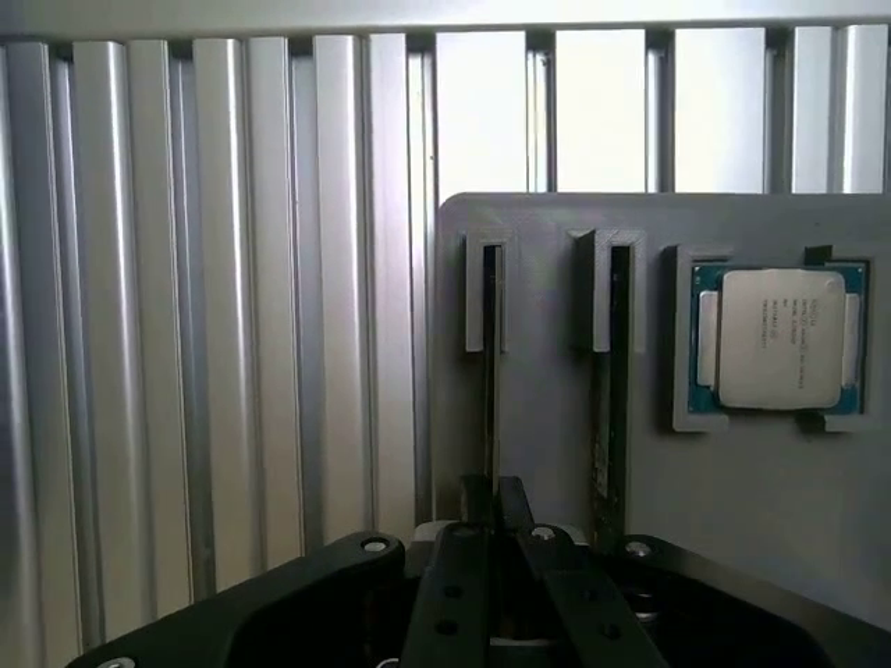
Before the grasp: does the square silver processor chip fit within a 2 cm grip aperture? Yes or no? no
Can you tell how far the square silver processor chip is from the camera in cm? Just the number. 16
